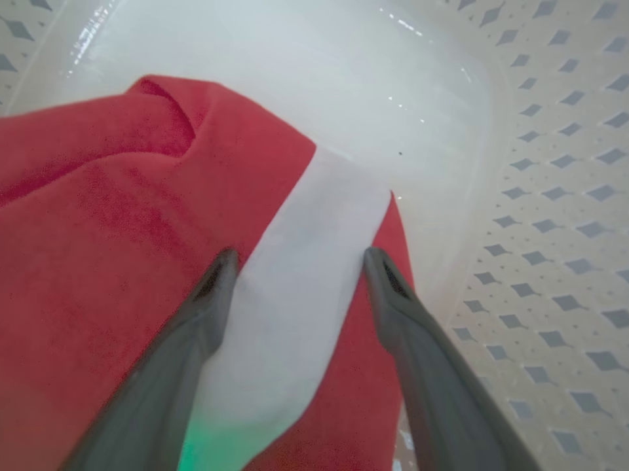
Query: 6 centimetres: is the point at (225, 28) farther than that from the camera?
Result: Yes.
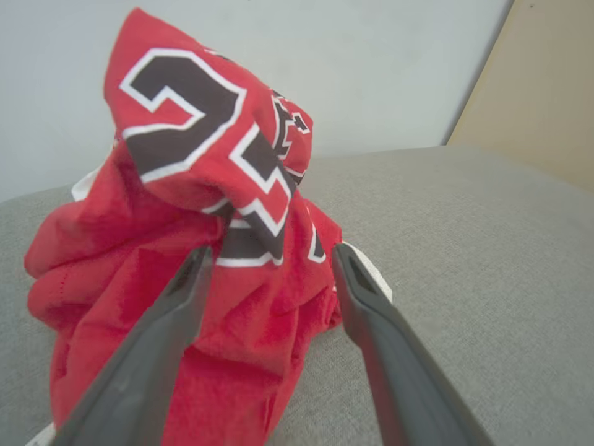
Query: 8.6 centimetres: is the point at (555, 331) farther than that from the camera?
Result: Yes.
